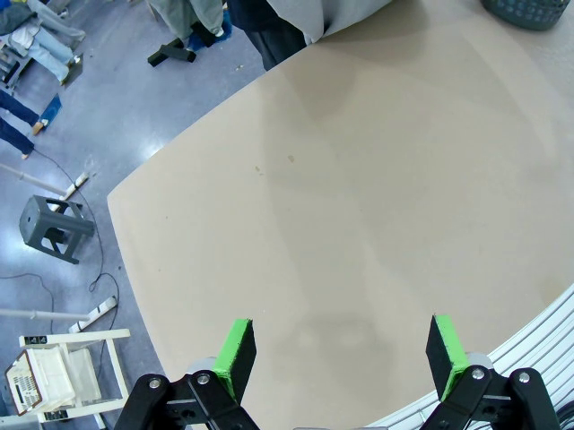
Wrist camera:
Camera distance of pixel (113, 302) in feet? Answer in a sentence.
Pixel (113, 302) sits about 5.2 feet away.
How far off is pixel (111, 88) from whoever took this picture in feet? Answer in a sentence.
It's roughly 6.9 feet from the lens.
Is pixel (142, 101) or is pixel (348, 161) the farther one from the camera? Answer in a sentence.
My answer is pixel (142, 101).
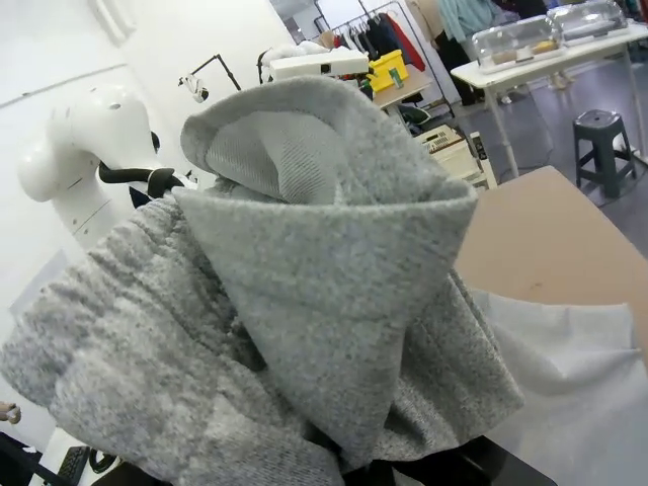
Camera distance of pixel (459, 161) in feet? Answer in a sentence.
Pixel (459, 161) sits about 5.6 feet away.
How far off is pixel (510, 322) from whoever took this picture in feet? Answer in a sentence.
It's roughly 1.4 feet from the lens.
Is pixel (563, 51) or is pixel (617, 410) the farther one from the camera? Answer in a sentence.
My answer is pixel (563, 51).
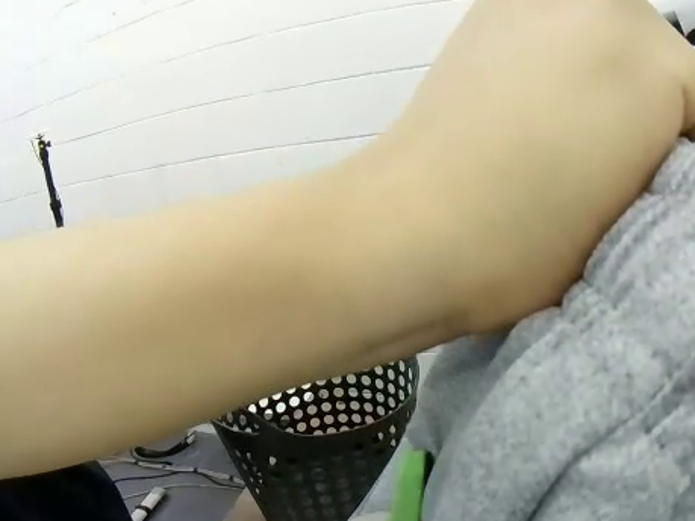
Camera distance of pixel (183, 497) in feet? Answer in a sentence.
Pixel (183, 497) sits about 6.4 feet away.
How far off is pixel (224, 164) from whoever took this picture in feet? Answer in a sentence.
It's roughly 6.3 feet from the lens.
Is pixel (258, 446) or is pixel (26, 223) the farther one from the camera? Answer in a sentence.
My answer is pixel (26, 223).
